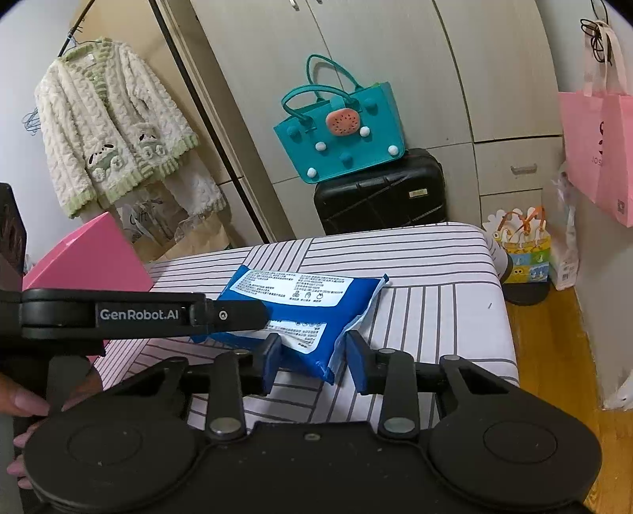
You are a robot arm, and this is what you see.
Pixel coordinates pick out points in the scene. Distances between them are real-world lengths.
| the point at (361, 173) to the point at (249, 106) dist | 44.8 cm |
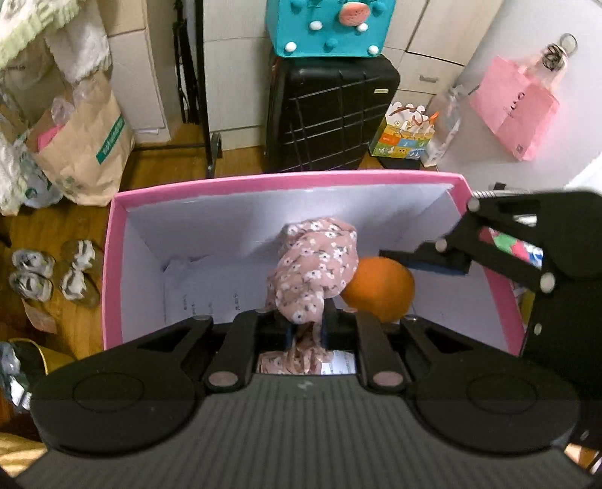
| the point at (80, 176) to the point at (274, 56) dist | 62.7 cm |
